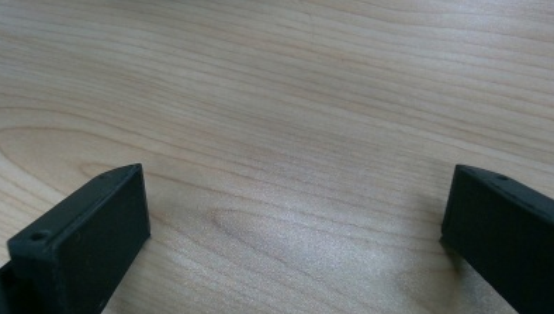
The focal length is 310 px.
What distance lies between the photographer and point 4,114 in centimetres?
12.0

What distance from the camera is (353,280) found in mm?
95

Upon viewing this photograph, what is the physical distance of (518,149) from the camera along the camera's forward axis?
116 millimetres

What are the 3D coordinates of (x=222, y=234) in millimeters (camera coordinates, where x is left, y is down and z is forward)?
(18, 26, 101)

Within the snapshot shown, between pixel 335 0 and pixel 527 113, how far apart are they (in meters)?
0.10

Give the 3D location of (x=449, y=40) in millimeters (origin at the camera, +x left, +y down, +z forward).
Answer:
(-79, -54, 142)

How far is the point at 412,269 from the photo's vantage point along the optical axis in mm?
97

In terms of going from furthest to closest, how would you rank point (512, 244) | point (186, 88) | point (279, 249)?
point (186, 88) > point (279, 249) > point (512, 244)

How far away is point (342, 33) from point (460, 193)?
94mm

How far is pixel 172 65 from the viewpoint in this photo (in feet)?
0.44

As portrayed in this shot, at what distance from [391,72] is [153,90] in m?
0.10

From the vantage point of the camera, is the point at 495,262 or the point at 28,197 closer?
the point at 495,262

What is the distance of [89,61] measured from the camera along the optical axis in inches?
5.27

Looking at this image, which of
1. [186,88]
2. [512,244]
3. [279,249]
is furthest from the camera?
[186,88]

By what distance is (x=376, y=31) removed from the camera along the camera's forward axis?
0.14 metres

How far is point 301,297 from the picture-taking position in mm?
92

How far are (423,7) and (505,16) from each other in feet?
0.12

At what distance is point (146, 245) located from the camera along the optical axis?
98 millimetres

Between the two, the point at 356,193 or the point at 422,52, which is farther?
the point at 422,52

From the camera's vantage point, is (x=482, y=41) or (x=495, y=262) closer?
(x=495, y=262)

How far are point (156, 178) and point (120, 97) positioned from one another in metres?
0.04

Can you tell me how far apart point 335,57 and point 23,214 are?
135mm

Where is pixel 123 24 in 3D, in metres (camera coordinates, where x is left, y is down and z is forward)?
(0.075, -0.064, 0.145)
